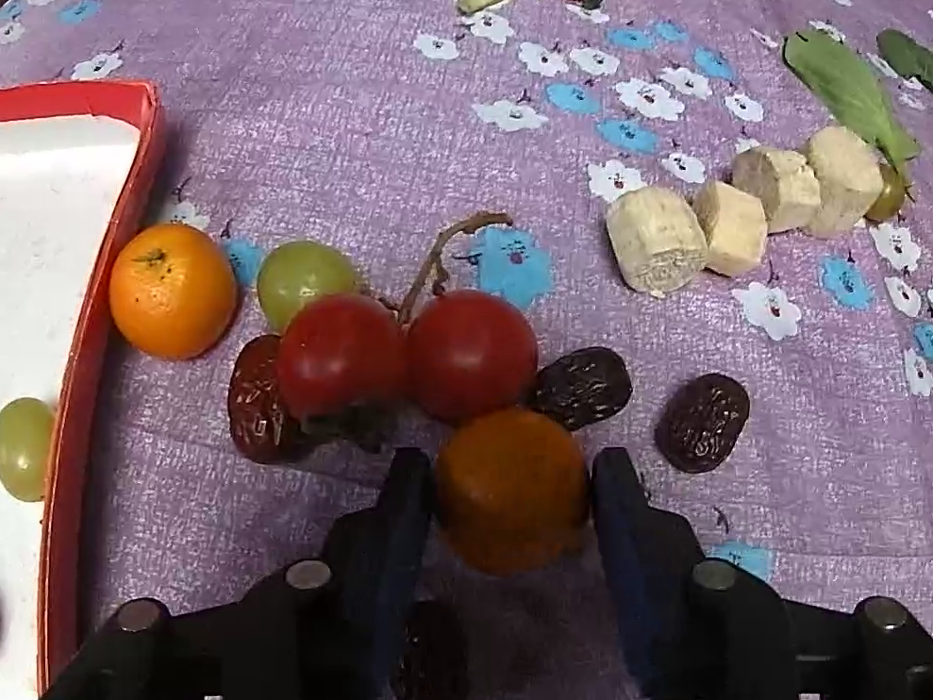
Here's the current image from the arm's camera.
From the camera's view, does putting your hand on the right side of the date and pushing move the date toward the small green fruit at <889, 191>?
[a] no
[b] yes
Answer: [a] no
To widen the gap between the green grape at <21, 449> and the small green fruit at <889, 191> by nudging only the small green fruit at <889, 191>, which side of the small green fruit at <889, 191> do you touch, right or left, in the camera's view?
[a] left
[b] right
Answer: [a] left
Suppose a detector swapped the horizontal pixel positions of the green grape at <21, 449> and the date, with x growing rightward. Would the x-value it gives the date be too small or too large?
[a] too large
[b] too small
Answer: [b] too small
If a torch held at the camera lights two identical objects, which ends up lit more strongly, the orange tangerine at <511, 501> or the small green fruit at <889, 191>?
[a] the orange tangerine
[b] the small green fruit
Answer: [a] the orange tangerine
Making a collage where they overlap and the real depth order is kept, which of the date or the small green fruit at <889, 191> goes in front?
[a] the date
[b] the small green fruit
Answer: [a] the date
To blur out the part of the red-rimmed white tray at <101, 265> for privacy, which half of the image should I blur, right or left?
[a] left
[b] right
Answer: [a] left
